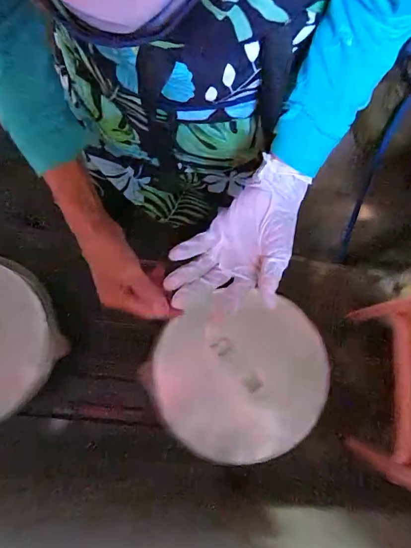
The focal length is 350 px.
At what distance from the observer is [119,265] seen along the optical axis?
0.37 m

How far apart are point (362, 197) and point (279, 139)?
0.88 meters

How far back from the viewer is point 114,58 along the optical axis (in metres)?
0.35

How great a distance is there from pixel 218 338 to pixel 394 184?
0.80m

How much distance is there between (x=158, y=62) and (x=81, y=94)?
0.19m

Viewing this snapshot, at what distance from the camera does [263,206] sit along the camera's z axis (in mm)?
376

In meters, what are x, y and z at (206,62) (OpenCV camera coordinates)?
(0.001, -0.193, 0.320)

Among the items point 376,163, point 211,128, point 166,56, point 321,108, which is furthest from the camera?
point 376,163

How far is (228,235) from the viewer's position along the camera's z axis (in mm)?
389

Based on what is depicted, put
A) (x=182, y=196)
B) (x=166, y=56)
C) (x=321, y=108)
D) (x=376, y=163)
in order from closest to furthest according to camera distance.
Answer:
(x=166, y=56)
(x=321, y=108)
(x=182, y=196)
(x=376, y=163)

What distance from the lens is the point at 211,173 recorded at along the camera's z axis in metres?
0.56

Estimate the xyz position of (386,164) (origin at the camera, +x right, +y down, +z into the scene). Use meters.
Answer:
(0.543, -0.329, 1.052)

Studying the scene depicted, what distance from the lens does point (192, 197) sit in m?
0.66

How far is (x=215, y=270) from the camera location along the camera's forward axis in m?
0.40

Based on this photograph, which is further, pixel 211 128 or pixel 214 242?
pixel 211 128

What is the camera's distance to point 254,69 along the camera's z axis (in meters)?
0.34

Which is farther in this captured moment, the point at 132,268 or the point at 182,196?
the point at 182,196

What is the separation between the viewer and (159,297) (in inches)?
14.46

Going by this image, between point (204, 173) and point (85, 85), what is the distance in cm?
20.9

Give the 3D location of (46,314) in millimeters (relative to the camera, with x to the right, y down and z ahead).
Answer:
(-242, 62, 533)

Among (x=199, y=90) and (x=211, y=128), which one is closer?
(x=199, y=90)

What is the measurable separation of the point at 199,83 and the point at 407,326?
0.48m

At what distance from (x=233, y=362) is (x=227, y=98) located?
14.00 inches
